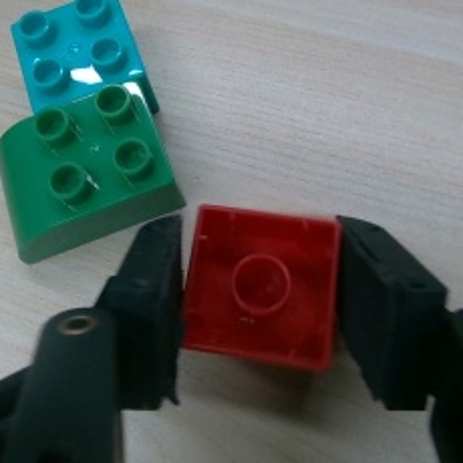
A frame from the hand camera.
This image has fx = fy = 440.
To place the green brick at pixel (89,184) at the red square plastic building brick at pixel (260,284), the robot would have to move it horizontally to the right in the image.
To be in the horizontal centre of the wrist-camera image, the blue brick at pixel (75,43) would need to be nudged to the right.
Toward the blue brick at pixel (75,43), the red square plastic building brick at pixel (260,284) must move in the image in this vertical direction: up.
The red square plastic building brick at pixel (260,284) is the target; the vertical direction the green brick at pixel (89,184) needs to travel in the image is down.
